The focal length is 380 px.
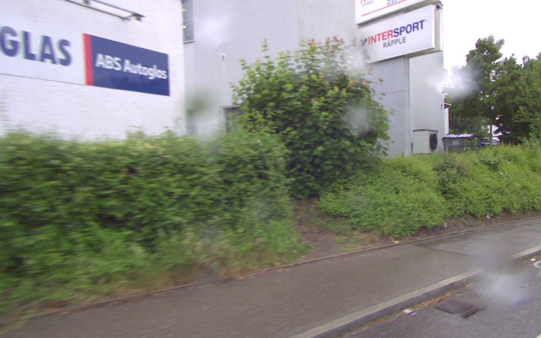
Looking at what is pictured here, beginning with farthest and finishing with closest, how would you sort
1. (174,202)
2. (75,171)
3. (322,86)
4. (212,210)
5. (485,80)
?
(485,80)
(322,86)
(212,210)
(174,202)
(75,171)

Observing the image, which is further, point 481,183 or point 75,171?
point 481,183

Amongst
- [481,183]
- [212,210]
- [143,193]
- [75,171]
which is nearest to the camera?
[75,171]

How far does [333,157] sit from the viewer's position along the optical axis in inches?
303

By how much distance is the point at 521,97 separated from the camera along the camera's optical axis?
1974 centimetres

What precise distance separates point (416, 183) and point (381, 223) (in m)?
2.05

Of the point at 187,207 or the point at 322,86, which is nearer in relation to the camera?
the point at 187,207

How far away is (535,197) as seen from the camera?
36.8ft

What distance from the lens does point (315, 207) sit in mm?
7690

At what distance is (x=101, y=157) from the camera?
175 inches

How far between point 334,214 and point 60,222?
15.7 ft

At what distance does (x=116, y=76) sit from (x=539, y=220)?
1172 cm

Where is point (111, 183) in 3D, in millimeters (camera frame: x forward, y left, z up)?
(4446, 1802, -158)

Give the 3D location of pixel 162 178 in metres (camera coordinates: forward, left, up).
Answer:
(4.86, 1.35, -0.11)

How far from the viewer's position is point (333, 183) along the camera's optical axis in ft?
26.0

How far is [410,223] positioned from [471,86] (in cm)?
1729

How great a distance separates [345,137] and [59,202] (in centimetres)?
537

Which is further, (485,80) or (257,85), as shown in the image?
(485,80)

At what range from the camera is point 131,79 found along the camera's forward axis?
8754mm

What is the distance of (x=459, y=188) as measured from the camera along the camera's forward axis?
9558 mm

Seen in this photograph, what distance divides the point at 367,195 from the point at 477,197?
3.98 meters

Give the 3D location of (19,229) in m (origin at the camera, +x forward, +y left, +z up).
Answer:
(4.09, 2.57, -0.60)

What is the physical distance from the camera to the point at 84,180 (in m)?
4.33
